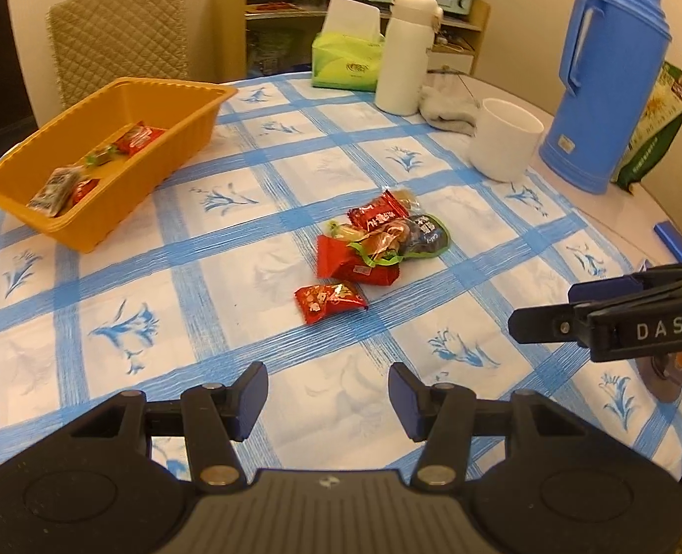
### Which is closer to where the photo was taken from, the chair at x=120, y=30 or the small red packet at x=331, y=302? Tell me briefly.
Going with the small red packet.

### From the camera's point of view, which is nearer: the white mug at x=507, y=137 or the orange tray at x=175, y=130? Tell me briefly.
The orange tray is closer.

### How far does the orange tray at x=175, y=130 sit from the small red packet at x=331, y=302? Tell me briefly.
They're about 22.2 cm apart.

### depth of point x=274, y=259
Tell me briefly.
Looks like 30.2 cm.

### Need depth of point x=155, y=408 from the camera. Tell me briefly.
Approximately 8.6 cm.

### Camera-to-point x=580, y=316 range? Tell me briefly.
14.1 cm from the camera.

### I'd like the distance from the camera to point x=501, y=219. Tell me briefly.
Estimated at 37.6 cm.

